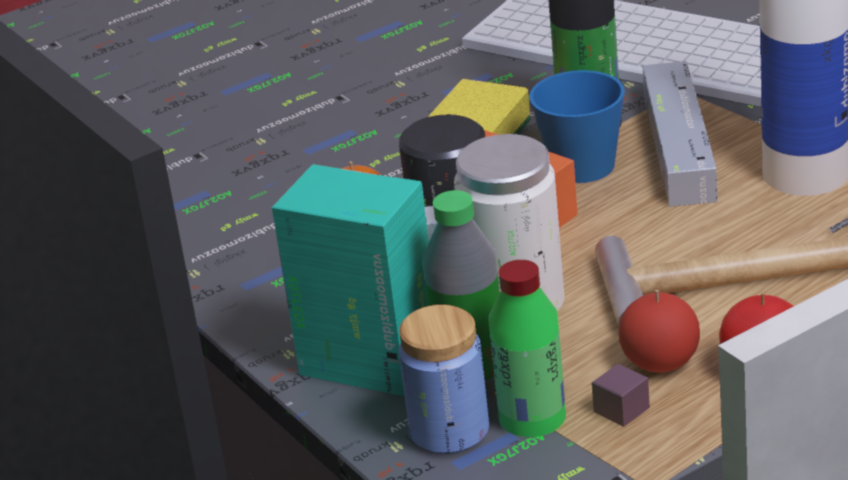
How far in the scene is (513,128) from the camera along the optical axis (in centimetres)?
198.9

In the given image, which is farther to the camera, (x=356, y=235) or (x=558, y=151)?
(x=558, y=151)

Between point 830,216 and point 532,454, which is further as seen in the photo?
point 830,216

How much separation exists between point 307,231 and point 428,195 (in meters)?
0.195

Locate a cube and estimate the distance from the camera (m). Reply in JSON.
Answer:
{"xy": [620, 395], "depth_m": 1.595}

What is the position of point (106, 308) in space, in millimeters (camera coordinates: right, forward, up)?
(-195, 1300, -42)

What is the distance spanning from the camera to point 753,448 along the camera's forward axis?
3.605 ft

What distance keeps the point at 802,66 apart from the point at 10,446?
72.6 cm

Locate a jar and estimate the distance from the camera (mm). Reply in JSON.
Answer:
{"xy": [443, 379], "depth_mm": 1562}

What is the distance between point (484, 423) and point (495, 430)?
0.022 meters

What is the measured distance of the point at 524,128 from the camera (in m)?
2.012

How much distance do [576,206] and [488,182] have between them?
0.224 m

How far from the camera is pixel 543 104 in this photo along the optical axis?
6.326ft

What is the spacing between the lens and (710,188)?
73.11 inches

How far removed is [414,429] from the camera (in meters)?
1.603

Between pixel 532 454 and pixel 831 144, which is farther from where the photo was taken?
pixel 831 144

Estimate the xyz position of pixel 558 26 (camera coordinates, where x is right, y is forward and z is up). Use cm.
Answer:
(12.2, 192.7, 19.4)

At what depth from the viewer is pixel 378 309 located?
5.355ft

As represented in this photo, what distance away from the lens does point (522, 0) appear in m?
2.204
